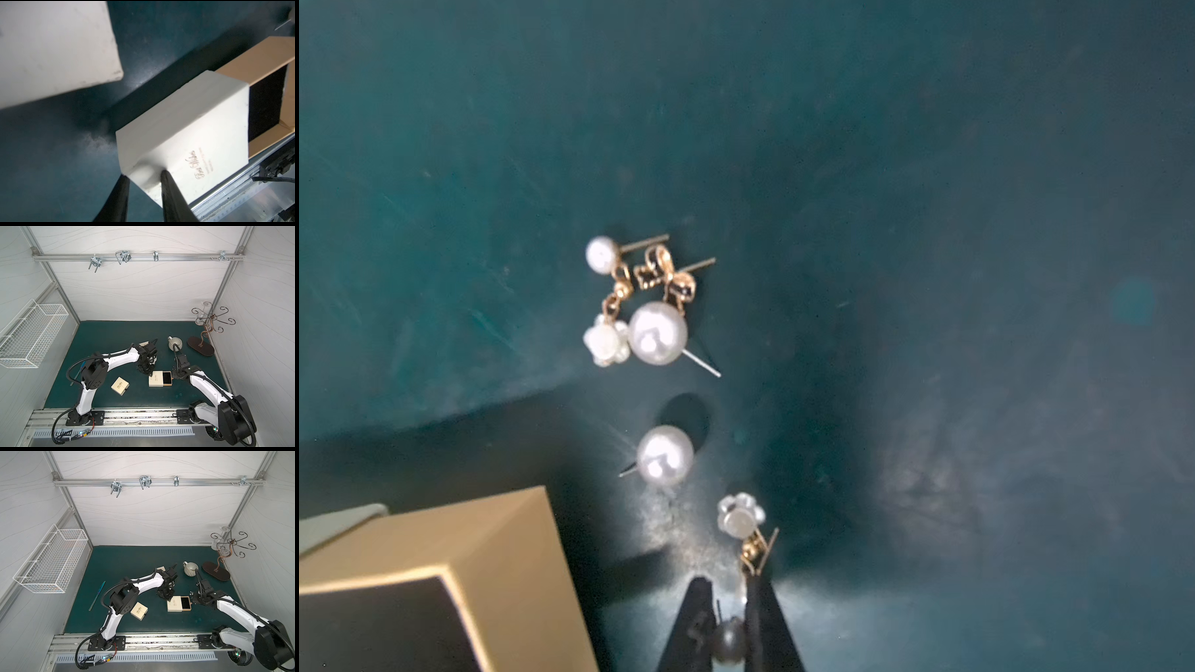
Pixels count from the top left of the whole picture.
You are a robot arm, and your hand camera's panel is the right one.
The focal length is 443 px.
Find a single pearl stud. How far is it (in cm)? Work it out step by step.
Pixel: (665, 453)
Endpoints: (637, 448), (691, 463)
Span in the image = sqrt((691 - 637)**2 + (463 - 448)**2) = 56 px
Actual span ~ 1.6 cm
Depth = focal length * actual span / span in the image = 443 * 1.6 / 56 = 12.7 cm
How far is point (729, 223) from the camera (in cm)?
13.3
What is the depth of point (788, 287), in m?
0.13
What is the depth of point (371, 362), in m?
0.15
